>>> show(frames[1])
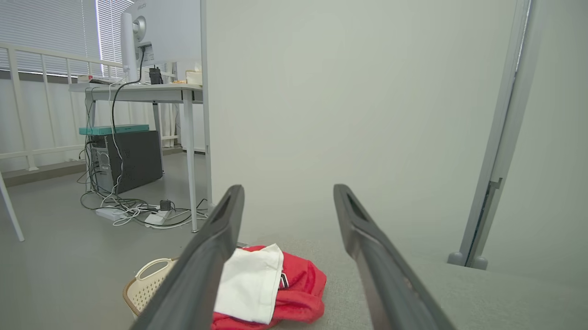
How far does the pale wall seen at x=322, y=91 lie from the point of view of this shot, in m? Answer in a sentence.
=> Measured from the camera, the pale wall seen at x=322, y=91 is 0.77 metres away.
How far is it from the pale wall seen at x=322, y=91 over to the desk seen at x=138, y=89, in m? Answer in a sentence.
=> As the crow flies, the pale wall seen at x=322, y=91 to the desk seen at x=138, y=89 is 1.06 metres.
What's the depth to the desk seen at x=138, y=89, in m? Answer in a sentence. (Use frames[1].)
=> The desk seen at x=138, y=89 has a depth from the camera of 1.21 metres.
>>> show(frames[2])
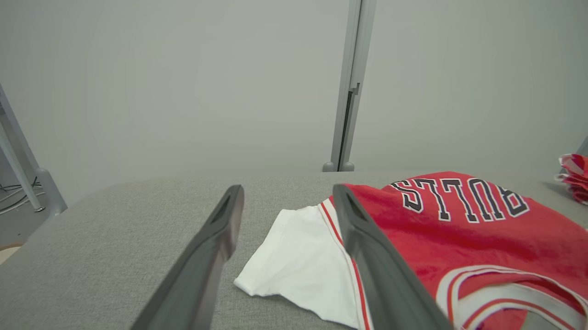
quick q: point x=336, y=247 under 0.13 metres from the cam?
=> no
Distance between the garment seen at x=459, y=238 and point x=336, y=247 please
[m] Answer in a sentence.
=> Between the garment seen at x=459, y=238 and point x=336, y=247, the distance is 0.14 metres.
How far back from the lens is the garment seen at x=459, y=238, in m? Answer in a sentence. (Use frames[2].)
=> The garment seen at x=459, y=238 lies at roughly 0.25 metres from the camera.
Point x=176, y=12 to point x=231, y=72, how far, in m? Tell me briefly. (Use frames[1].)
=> Straight-line distance, point x=176, y=12 to point x=231, y=72: 0.75 metres.
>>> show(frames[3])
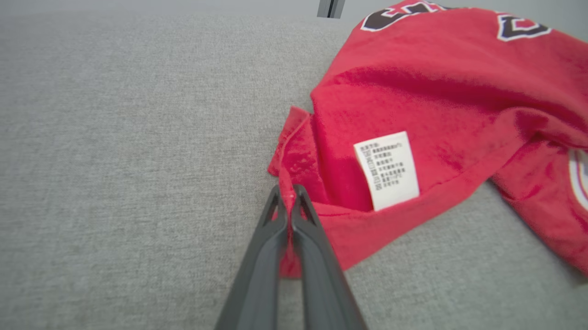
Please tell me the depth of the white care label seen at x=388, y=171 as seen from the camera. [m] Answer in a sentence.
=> The picture puts the white care label seen at x=388, y=171 at a depth of 0.11 metres.
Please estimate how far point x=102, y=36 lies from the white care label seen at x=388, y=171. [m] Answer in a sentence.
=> The white care label seen at x=388, y=171 lies at a distance from point x=102, y=36 of about 0.28 metres.
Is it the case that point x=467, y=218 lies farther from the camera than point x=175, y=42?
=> no
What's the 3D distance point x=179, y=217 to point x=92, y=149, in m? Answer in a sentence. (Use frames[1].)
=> The distance of point x=179, y=217 from point x=92, y=149 is about 0.92 metres.
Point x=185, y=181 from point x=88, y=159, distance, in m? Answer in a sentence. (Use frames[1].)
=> As the crow flies, point x=185, y=181 to point x=88, y=159 is 0.77 metres.
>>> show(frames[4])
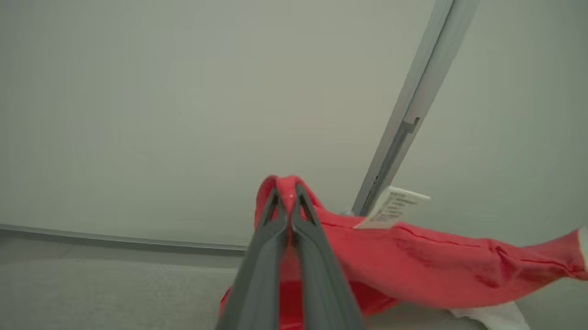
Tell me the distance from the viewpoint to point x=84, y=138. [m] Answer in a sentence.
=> Relative to the camera, point x=84, y=138 sits at a depth of 0.36 metres.
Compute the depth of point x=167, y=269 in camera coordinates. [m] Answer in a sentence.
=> Point x=167, y=269 lies at roughly 0.23 metres from the camera.
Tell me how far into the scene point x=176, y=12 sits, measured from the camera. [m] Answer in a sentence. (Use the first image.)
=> The distance from the camera to point x=176, y=12 is 1.22 metres.
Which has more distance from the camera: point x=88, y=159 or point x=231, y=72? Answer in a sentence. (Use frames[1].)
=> Between point x=231, y=72 and point x=88, y=159, the more distant from the lens is point x=88, y=159.
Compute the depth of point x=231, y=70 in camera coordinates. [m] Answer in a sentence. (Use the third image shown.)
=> The depth of point x=231, y=70 is 0.18 metres.
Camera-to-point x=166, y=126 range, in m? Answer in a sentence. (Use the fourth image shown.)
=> From where the picture was taken, point x=166, y=126 is about 0.35 metres away.
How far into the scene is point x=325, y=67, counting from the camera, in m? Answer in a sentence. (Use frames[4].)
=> The distance between the camera and point x=325, y=67 comes out to 0.33 metres.
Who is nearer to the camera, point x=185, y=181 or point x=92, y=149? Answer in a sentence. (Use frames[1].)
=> Between point x=185, y=181 and point x=92, y=149, the one that comes first in depth is point x=92, y=149.
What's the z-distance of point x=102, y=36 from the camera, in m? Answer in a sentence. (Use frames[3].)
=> Along the camera's viewing axis, point x=102, y=36 is 0.20 metres out.
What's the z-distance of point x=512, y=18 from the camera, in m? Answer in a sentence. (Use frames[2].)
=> The distance between the lens and point x=512, y=18 is 0.62 metres.
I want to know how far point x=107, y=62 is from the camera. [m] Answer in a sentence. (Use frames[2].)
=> Along the camera's viewing axis, point x=107, y=62 is 0.59 metres out.
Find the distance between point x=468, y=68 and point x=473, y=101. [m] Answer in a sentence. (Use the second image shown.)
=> The actual distance between point x=468, y=68 and point x=473, y=101 is close to 0.11 metres.
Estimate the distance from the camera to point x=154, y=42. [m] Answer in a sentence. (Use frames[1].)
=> Relative to the camera, point x=154, y=42 sits at a depth of 1.30 metres.
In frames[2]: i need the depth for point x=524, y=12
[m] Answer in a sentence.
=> The depth at point x=524, y=12 is 0.61 metres.
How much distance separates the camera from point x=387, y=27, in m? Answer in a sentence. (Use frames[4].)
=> The camera is separated from point x=387, y=27 by 0.31 metres.
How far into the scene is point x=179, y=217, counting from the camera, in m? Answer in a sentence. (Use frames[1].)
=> Along the camera's viewing axis, point x=179, y=217 is 1.48 metres out.
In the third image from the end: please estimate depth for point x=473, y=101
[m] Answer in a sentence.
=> The range from the camera to point x=473, y=101 is 0.73 metres.
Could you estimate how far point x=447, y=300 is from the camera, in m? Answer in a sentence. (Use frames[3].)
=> Point x=447, y=300 is at a depth of 0.11 metres.
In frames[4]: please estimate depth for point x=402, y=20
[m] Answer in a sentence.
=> Measured from the camera, point x=402, y=20 is 0.31 metres away.
